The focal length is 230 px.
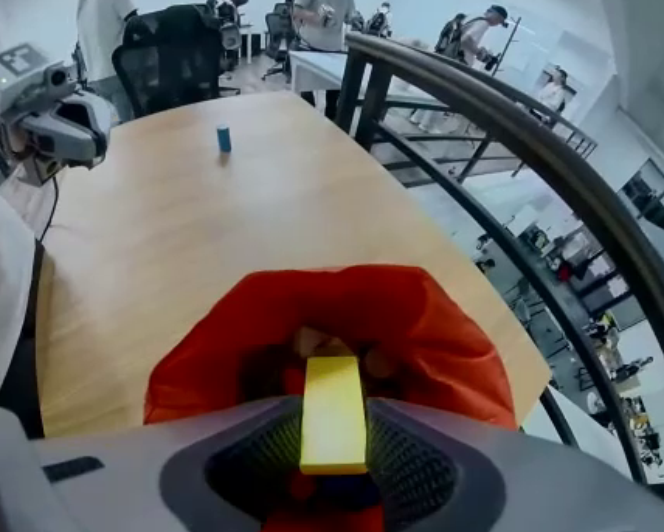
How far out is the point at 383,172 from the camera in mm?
570

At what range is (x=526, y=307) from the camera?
4286mm

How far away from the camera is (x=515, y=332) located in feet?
1.206

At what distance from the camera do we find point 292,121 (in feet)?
2.166

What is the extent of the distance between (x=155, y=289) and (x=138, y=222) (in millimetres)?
167

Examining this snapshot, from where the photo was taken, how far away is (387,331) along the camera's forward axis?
5.57 inches

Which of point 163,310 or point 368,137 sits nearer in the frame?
point 163,310

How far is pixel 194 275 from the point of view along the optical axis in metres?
0.335

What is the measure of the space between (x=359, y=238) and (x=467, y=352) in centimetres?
32.9

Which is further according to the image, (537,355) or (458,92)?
(458,92)

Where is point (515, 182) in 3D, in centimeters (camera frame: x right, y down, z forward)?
(212.1, -101.9, 226.6)

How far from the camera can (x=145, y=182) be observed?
1.434 ft

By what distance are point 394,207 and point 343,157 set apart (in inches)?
7.87

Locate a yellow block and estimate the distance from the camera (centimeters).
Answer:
[334,414], 10.8 centimeters

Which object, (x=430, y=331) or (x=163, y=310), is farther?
(x=163, y=310)

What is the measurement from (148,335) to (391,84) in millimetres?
1424

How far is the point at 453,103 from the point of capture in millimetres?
442

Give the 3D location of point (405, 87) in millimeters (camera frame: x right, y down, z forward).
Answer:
(388, -968, 1085)
